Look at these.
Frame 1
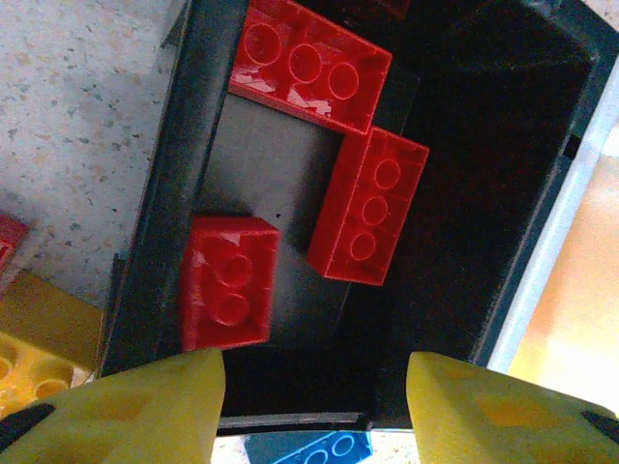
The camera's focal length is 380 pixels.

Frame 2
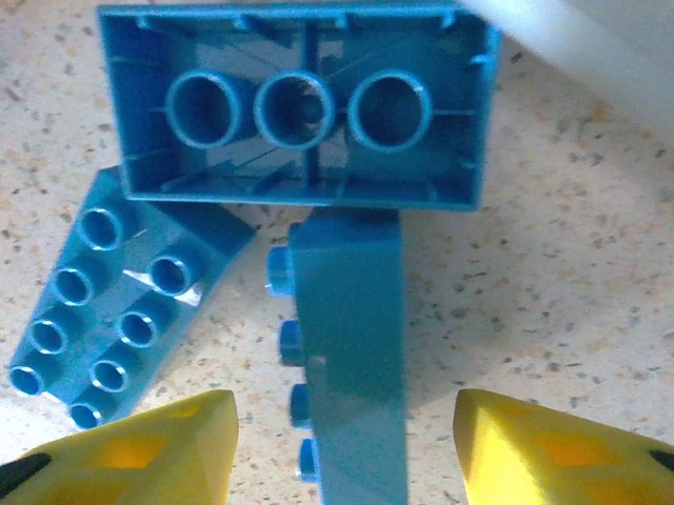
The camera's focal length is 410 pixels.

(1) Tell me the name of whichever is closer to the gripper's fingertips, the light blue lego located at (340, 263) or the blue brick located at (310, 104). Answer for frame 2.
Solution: The light blue lego.
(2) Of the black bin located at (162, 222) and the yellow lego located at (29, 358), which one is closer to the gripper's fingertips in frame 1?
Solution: The black bin.
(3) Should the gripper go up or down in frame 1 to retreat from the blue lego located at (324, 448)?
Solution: Up.
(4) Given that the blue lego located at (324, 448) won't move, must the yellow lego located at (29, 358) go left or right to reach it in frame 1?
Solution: Right.
